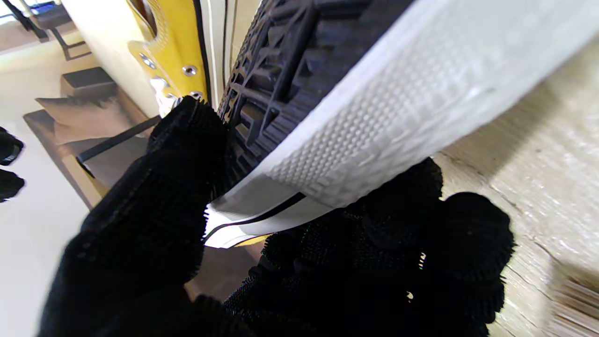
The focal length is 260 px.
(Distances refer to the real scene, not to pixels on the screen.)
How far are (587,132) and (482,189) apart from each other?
0.135ft

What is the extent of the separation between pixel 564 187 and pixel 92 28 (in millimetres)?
723

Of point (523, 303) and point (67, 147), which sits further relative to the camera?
point (67, 147)

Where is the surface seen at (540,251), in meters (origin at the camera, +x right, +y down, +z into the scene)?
(0.107, 0.031, 0.109)

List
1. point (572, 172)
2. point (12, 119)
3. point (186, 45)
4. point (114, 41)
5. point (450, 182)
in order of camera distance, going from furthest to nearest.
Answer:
1. point (12, 119)
2. point (114, 41)
3. point (186, 45)
4. point (450, 182)
5. point (572, 172)

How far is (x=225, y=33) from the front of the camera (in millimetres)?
163

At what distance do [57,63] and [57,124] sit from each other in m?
0.20

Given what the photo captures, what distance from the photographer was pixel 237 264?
490 millimetres

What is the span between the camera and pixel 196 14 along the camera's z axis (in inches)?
5.55

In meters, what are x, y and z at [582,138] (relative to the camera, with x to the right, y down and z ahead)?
(0.091, -0.013, 0.078)

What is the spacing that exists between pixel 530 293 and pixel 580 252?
0.04 metres

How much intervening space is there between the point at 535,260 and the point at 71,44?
39.05 inches

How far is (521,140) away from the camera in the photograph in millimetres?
91

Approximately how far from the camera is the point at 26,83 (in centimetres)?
59.4

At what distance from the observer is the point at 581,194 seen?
8.6 centimetres

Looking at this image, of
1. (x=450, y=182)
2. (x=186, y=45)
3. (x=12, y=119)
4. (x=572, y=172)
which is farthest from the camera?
(x=12, y=119)

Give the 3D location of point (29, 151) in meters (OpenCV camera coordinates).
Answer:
(-0.549, -0.056, 0.525)

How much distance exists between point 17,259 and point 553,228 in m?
0.68

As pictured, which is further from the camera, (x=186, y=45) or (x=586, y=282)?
(x=186, y=45)

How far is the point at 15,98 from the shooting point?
0.57 meters

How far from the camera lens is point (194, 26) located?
14.6cm

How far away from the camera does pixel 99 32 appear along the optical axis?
1.603ft

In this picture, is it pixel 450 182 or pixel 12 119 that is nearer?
pixel 450 182
